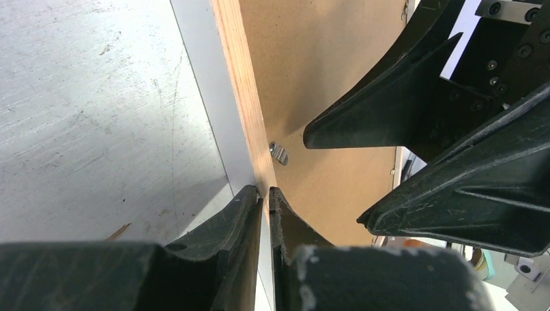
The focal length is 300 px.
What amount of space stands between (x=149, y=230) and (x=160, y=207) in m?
0.010

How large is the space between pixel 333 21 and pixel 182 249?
0.191 m

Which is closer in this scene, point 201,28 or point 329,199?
point 201,28

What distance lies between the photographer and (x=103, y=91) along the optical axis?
9.6 centimetres

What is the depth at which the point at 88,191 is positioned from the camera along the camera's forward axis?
0.099 metres

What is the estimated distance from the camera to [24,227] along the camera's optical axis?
8.6 cm

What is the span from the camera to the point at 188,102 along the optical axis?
12.7 cm

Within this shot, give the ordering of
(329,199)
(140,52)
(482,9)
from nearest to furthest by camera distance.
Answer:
(140,52) → (482,9) → (329,199)

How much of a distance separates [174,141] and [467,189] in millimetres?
121

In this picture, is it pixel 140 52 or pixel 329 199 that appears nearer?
pixel 140 52

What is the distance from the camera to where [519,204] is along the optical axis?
0.118m

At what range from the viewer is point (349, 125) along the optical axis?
6.88 inches

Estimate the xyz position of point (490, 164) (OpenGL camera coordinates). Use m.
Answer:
(0.078, -0.003, -0.107)

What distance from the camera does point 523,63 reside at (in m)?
0.139

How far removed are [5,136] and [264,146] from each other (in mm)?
94

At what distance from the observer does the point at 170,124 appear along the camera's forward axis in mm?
121

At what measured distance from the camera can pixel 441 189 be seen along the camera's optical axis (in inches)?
4.46

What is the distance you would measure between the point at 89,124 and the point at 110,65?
0.068 feet

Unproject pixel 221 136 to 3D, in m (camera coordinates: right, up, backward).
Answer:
(-0.025, 0.009, -0.140)

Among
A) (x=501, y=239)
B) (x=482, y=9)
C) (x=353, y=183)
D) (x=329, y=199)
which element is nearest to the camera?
(x=501, y=239)

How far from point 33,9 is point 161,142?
2.22 inches

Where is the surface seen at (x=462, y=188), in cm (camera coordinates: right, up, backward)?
(7.4, -1.3, -11.6)

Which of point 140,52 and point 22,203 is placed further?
point 140,52
